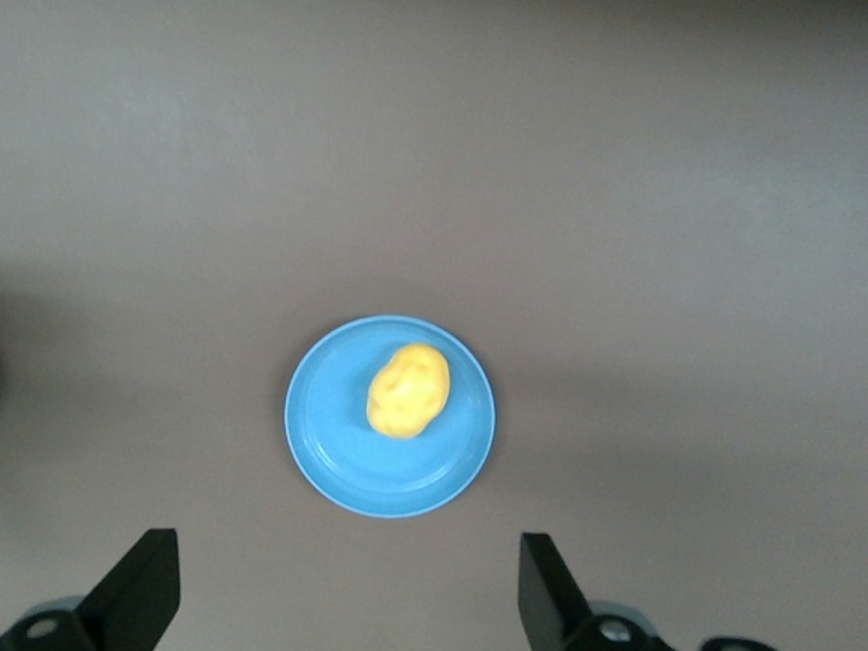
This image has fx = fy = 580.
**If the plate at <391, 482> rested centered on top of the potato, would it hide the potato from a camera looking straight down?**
Yes

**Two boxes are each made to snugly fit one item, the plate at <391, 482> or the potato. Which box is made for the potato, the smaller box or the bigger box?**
The smaller box

